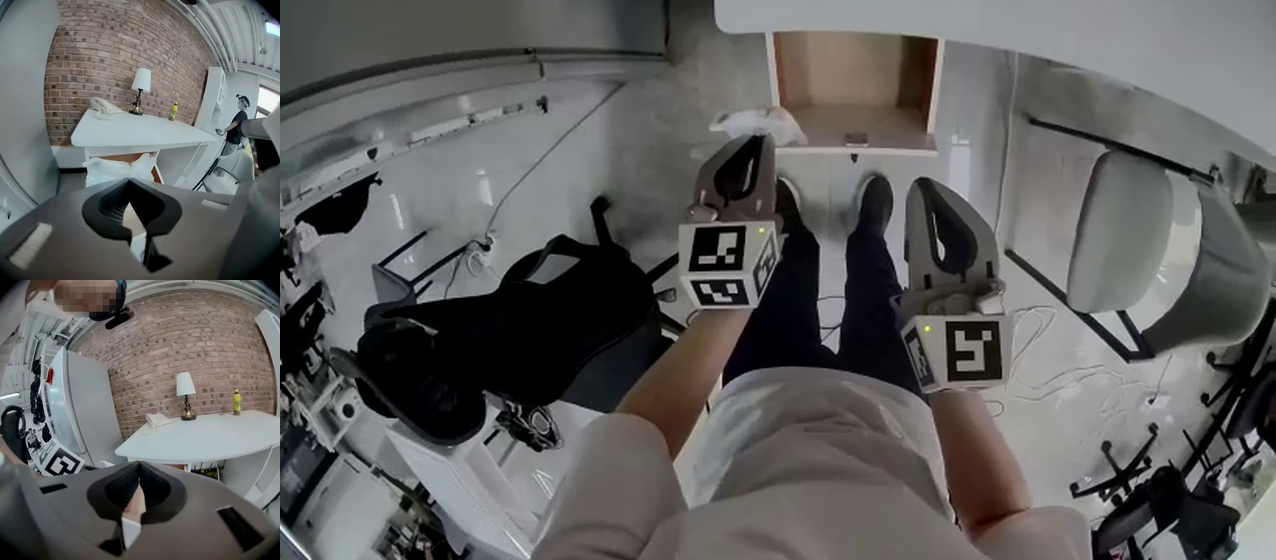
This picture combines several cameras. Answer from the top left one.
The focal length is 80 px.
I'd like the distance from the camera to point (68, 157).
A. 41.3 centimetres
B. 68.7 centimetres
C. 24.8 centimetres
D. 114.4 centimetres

B.

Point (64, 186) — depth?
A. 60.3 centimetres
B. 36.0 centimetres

A.

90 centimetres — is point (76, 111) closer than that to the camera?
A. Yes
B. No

A.

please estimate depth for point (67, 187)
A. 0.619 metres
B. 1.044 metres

A.

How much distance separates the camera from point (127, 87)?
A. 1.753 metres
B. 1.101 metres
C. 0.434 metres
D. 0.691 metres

D.

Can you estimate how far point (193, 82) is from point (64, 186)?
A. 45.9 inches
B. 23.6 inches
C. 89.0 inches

C.

